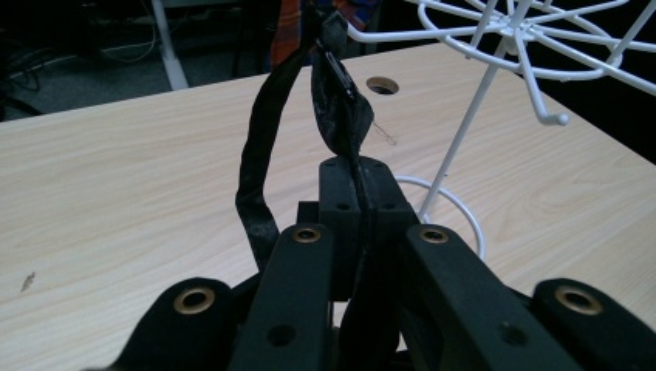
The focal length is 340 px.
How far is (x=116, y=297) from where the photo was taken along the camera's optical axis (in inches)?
10.24

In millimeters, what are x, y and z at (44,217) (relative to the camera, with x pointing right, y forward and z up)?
(-255, 298, -28)

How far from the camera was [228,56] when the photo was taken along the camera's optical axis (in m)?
1.676

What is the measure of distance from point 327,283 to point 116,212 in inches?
12.45

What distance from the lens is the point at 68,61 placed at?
5.006 feet

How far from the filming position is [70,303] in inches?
9.96

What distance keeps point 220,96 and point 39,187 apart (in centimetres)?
21.9

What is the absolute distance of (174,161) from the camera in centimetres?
35.8

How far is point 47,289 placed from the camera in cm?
25.8

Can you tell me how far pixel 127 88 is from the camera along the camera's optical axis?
4.738 feet

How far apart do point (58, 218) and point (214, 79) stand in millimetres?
1361

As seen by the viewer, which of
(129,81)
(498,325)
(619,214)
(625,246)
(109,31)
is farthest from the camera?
(109,31)

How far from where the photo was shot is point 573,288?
0.201 feet

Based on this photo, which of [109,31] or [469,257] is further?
[109,31]

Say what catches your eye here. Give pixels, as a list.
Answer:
- strap (259, 155)

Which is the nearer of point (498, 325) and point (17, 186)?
point (498, 325)

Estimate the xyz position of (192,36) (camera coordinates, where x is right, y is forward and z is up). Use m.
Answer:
(-0.717, 1.767, 0.792)

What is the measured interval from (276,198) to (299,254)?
276mm
